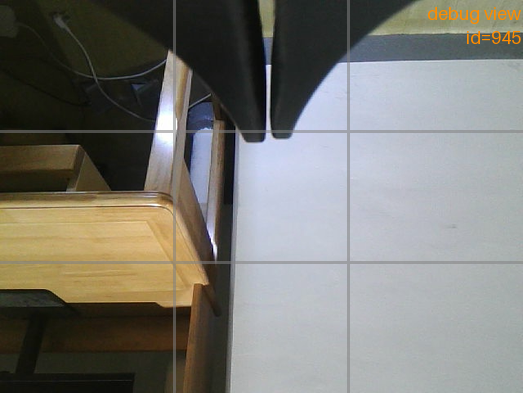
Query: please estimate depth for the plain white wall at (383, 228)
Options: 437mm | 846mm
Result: 846mm
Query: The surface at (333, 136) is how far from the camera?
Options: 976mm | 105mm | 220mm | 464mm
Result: 976mm
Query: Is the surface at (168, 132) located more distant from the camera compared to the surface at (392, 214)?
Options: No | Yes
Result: No
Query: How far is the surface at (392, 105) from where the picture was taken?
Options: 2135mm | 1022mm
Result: 1022mm
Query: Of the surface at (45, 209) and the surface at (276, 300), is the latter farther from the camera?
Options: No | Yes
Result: Yes
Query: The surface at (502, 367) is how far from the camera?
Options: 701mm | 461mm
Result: 701mm
